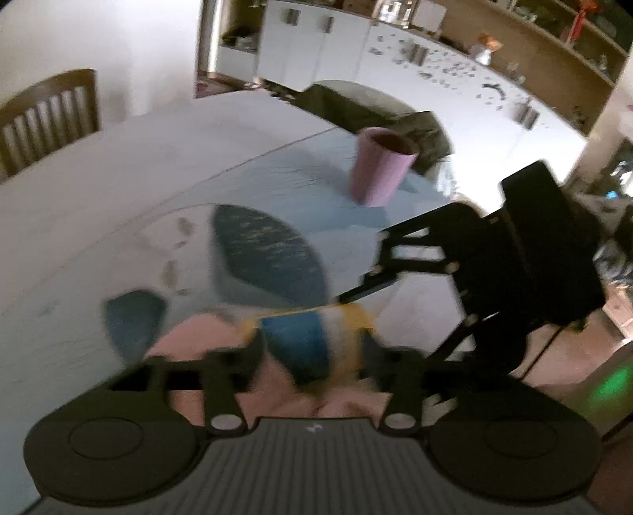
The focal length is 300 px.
Query: the spot at pixel 411,75 or the spot at pixel 314,348 nearer to camera
Result: The spot at pixel 314,348.
Query: Please determine how far apart the spot at pixel 314,348 and the bottle at pixel 313,341 are. (Unit: cm)
Result: 0.5 cm.
Query: Estimate the distance that separates the spot at pixel 246,287 and the spot at pixel 156,216. (Unit: cm)
Result: 15.9 cm.
Query: Is the spot at pixel 217,32 out past 100 cm from the camera?
Result: Yes.
Query: Is the spot at pixel 156,216 further back in the scene than the bottle at pixel 313,341?
Result: Yes.
Query: Is the spot at pixel 528,109 nearer the camera than the spot at pixel 213,71 is?
Result: Yes.
Query: Tell me how far into the scene the spot at pixel 246,287 sits, measured from the camera. (Unit: cm)
Result: 30.4 cm.
